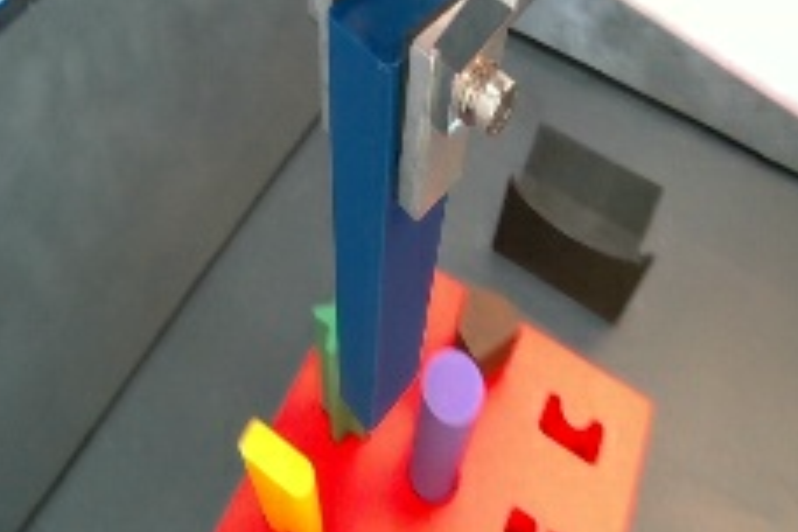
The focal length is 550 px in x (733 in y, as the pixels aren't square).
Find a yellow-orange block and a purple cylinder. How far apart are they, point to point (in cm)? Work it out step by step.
Yellow-orange block: at (281, 484), depth ≈ 26.7 cm
Purple cylinder: at (446, 428), depth ≈ 28.5 cm
Offset across the image ≈ 8.5 cm
Depth offset = 28.5 - 26.7 = 1.8 cm
Total distance = √(offset across the image² + depth offset²) = √(8.5² + 1.8²) = 8.7 cm
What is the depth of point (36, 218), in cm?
40.7
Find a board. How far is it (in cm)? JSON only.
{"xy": [582, 523], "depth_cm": 35.5}
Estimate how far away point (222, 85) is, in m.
0.51
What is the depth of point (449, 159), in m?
0.14
